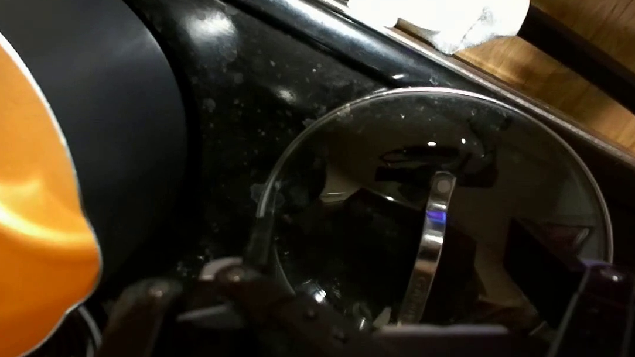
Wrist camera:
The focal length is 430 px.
**Question:** What's farther from the viewpoint: the lid @ [352, 148] or the pot @ [136, 91]?
**Answer:** the lid

**Question:** Distance to pixel [200, 58] exceeds distance to pixel [335, 325] by how much?
**Answer:** 20.5 centimetres

**Question:** Compare pixel [399, 189] with pixel [257, 241]: which one is closer to the camera?
**Answer:** pixel [257, 241]

**Question:** How far away from the viewer does pixel [483, 26] sit?
**Answer:** 32.8 centimetres

**Question:** Please give distance of the pot @ [136, 91] from the lid @ [352, 148].
**Answer:** 13.7 centimetres

**Question:** What distance separates pixel [399, 189] from pixel [617, 222]?
**Answer:** 14.8 centimetres

